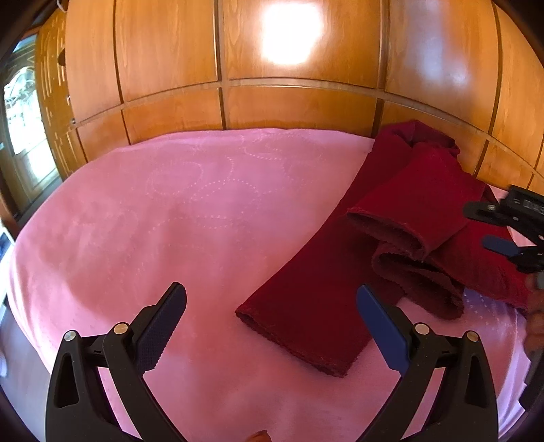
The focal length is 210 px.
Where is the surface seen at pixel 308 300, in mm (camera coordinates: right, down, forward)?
(29, 59, 158)

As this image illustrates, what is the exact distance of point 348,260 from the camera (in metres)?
0.184

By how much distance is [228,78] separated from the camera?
0.378 m

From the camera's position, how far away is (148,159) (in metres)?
0.381

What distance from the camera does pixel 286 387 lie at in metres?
0.112

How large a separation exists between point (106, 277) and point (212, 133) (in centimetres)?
39.7

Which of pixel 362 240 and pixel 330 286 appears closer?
pixel 330 286

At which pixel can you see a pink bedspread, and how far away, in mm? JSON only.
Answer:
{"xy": [170, 221], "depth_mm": 238}

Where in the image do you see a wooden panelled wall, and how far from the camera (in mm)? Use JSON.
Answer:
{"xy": [306, 102], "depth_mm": 415}

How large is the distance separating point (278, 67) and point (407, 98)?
12.44 inches

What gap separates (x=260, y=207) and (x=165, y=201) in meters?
0.139

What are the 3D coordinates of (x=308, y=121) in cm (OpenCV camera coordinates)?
(8.5, -24.6, 44.8)

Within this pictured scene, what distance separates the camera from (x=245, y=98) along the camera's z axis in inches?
16.38

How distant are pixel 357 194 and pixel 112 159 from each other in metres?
0.564

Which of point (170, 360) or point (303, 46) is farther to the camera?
point (303, 46)

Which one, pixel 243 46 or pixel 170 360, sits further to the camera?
pixel 243 46

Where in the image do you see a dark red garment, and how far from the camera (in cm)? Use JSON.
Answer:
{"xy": [340, 272], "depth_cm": 17.6}

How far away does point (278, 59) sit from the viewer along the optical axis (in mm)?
342

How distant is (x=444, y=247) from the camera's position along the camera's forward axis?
0.489ft

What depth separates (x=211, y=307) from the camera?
0.526 feet
